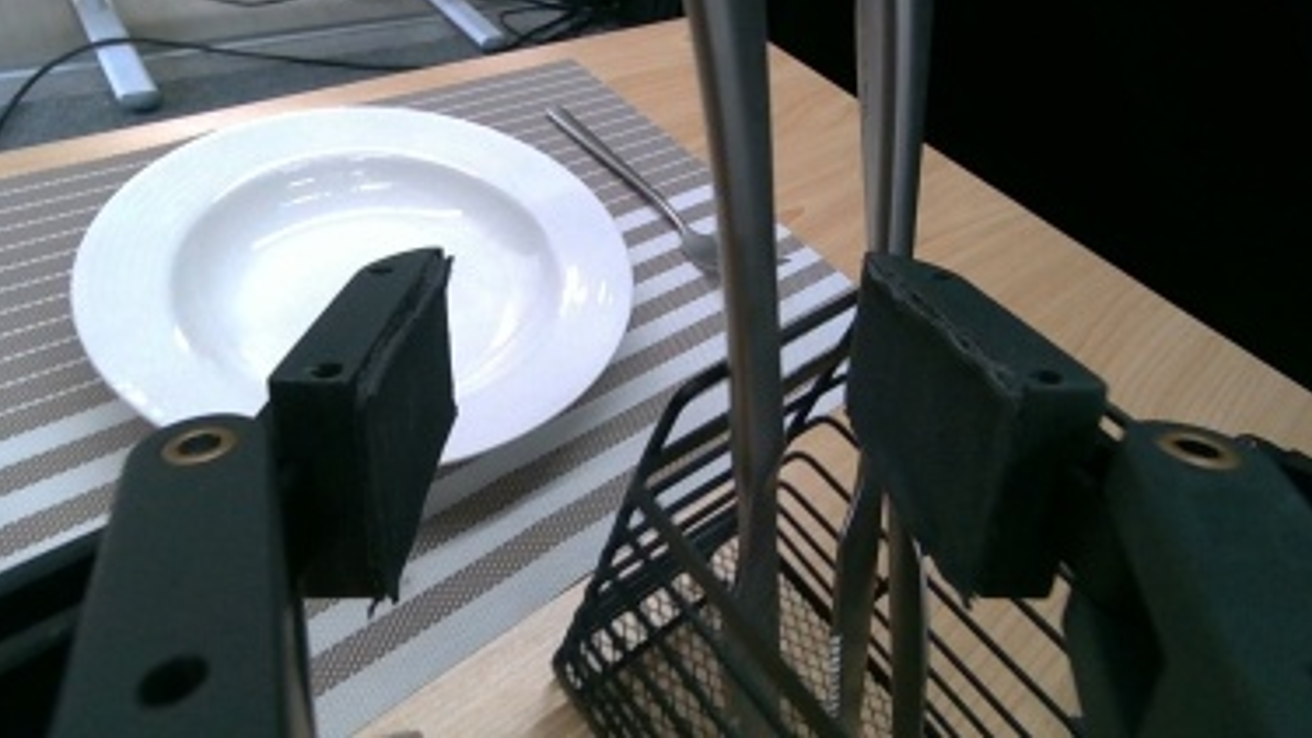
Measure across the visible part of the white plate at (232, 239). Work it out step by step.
True size ≈ 20.7 cm
Edge pixels: (83, 243), (629, 309)
Size in pixels = √((629 − 83)² + (309 − 243)²) = 550 px
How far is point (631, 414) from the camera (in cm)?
31.5
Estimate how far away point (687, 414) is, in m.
0.321
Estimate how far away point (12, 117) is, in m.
1.321
